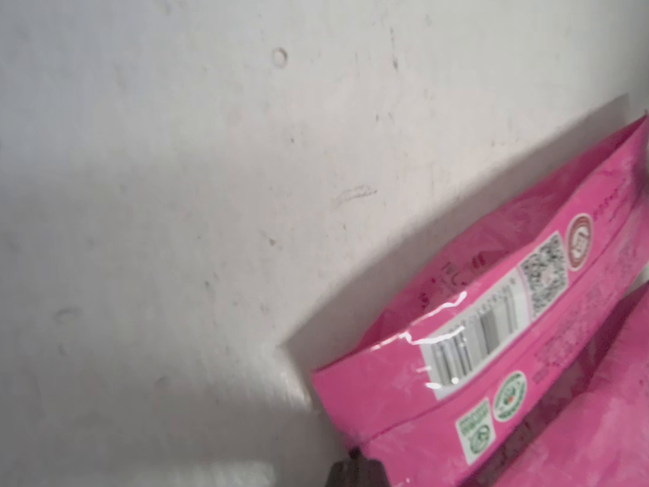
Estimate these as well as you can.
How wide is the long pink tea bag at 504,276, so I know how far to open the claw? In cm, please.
about 3.6 centimeters
